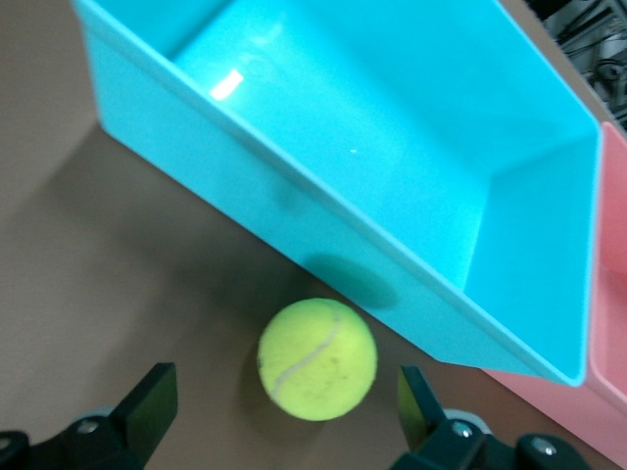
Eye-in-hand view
[request] To pick up the tennis ball @ column 316, row 359, how wide is it across?
A) 6.7 cm B) 3.3 cm C) 4.7 cm
[reply] A
[request] Can you tell me which is farther away, the blue bin @ column 392, row 127 or the tennis ball @ column 316, row 359?
A) the tennis ball B) the blue bin
[reply] B
[request] Work out how far the tennis ball @ column 316, row 359 is from the blue bin @ column 392, row 127.
A) 16.0 cm B) 23.3 cm C) 33.9 cm D) 11.0 cm
[reply] B
